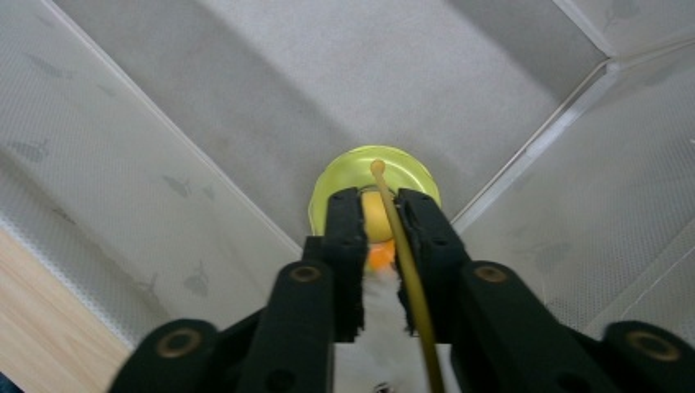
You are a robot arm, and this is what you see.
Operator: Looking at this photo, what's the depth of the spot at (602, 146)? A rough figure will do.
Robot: 21 centimeters.
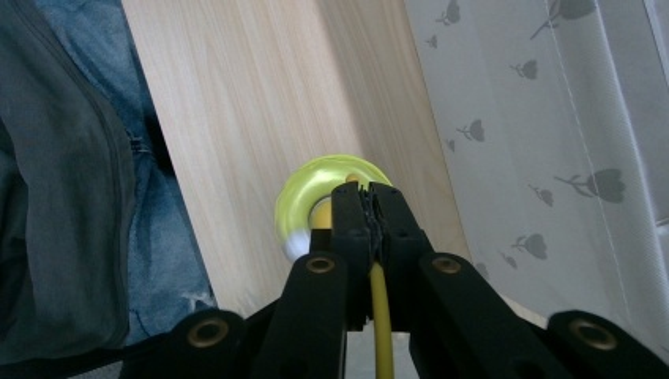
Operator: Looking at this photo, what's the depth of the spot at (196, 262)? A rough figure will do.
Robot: 36 centimeters.
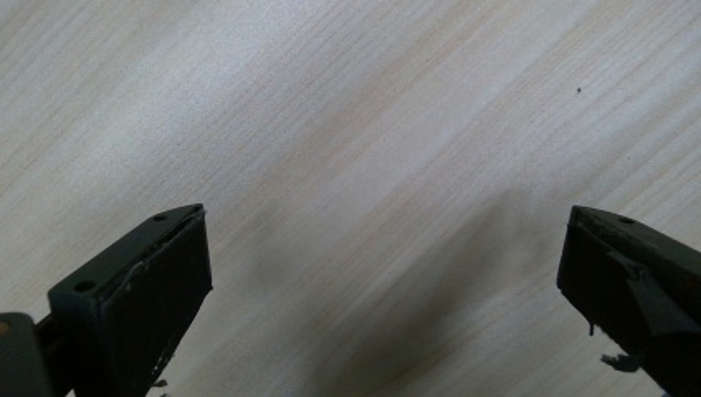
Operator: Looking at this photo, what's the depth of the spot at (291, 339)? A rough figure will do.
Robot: 12 centimeters.
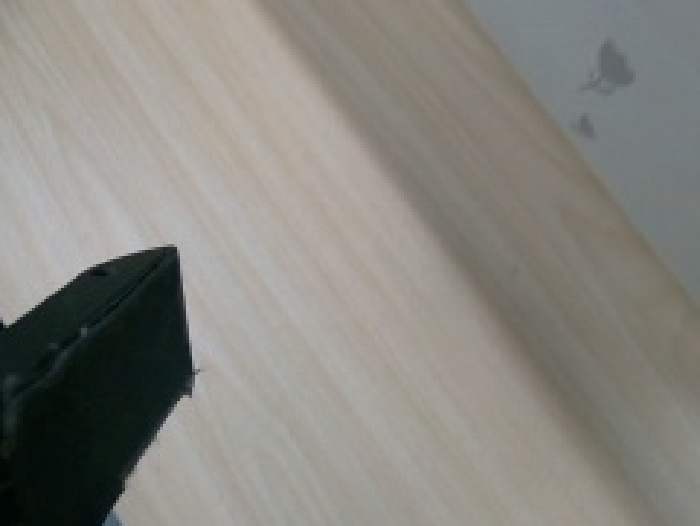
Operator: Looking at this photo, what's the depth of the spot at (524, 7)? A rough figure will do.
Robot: 25 centimeters.
